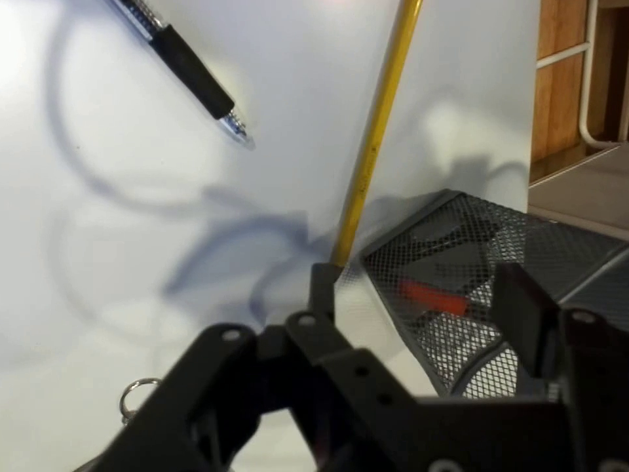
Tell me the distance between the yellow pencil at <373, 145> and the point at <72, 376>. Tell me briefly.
distance from the yellow pencil at <373, 145> to the point at <72, 376> is roughly 0.187 meters
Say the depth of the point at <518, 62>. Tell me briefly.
The point at <518, 62> lies at roughly 0.250 meters from the camera.
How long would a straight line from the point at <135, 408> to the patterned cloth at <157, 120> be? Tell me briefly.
I can't answer that: there isn't a patterned cloth in the photo.
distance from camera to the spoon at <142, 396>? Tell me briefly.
There isn't a spoon in this view.
